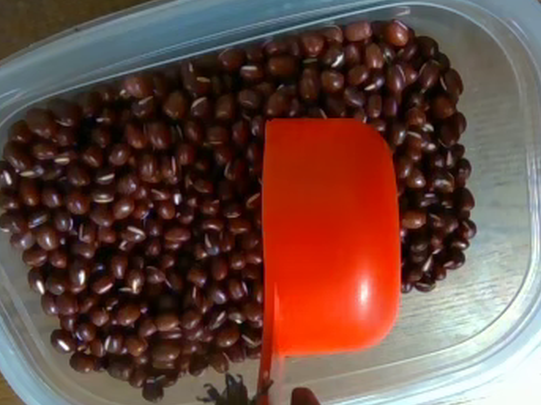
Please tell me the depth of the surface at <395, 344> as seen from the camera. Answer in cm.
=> Roughly 22.5 cm from the viewpoint.
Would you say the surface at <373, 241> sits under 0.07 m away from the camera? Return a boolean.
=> false
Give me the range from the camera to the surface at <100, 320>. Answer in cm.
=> That's 14.9 cm.
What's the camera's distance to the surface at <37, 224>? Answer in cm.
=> Its depth is about 14.1 cm.
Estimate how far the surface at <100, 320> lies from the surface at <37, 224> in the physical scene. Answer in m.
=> I'd say 0.033 m.
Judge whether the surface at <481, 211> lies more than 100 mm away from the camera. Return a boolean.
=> true
